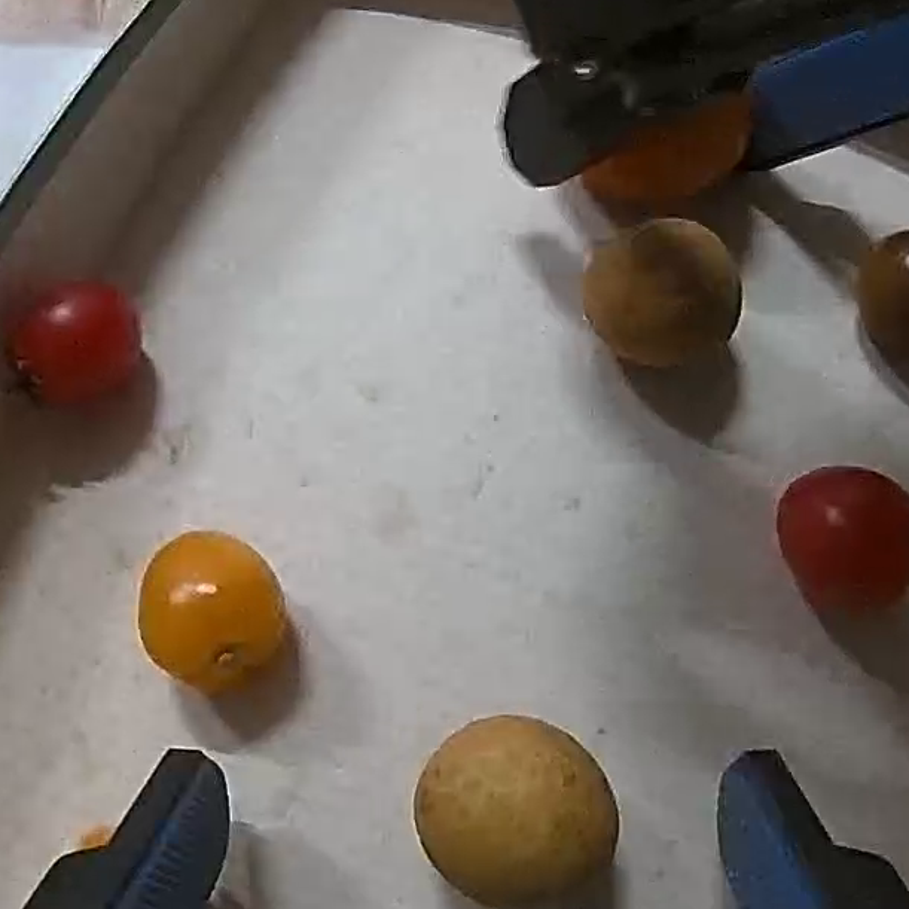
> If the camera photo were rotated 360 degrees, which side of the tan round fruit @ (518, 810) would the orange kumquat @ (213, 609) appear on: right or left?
Left.
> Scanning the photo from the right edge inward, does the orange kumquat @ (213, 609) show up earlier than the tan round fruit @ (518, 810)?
No.
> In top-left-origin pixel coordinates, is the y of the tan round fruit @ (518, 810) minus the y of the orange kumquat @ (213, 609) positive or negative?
Positive.
